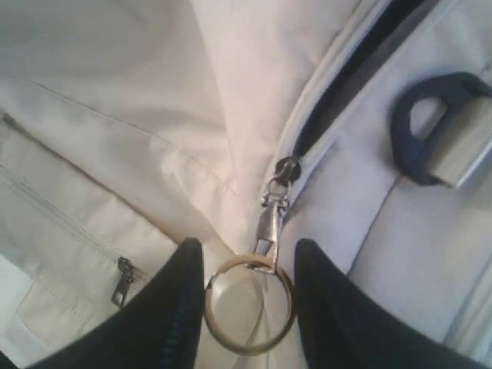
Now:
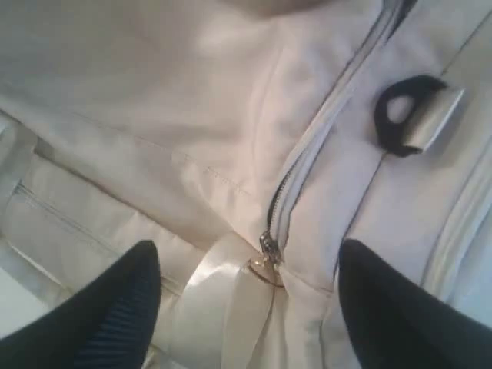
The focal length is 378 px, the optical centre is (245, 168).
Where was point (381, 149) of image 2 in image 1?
[396, 170]
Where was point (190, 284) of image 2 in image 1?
hidden
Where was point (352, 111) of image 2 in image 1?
[364, 117]
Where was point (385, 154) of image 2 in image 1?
[400, 176]
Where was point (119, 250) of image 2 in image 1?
[94, 237]
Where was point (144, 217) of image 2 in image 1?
[121, 203]
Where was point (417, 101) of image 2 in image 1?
[448, 110]
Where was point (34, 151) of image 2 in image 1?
[4, 120]
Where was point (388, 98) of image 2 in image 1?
[414, 101]
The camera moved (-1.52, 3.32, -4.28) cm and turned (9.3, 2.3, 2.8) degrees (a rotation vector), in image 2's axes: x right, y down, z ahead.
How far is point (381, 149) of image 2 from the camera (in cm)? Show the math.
Match in image 1: (396, 170)
Lens distortion: small
With the camera's turn undone = (396, 170) rotated by (-9.3, -2.3, -2.8) degrees = (382, 224)
Shift in y = 224 - 149 = 75 px
Pixels from centre = 224 - 168 = 56 px
Depth = (focal length * move down - pixels from centre * move ahead) / shift = (378 * 3.32 - 56 * (-4.28)) / 75 = (1254.96 - (-239.68)) / 75 = 1494.64 / 75 = 19.9 cm
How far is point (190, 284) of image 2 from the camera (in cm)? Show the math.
Match in image 1: hidden, so can't triangulate
Depth by eye: about 25.4 cm
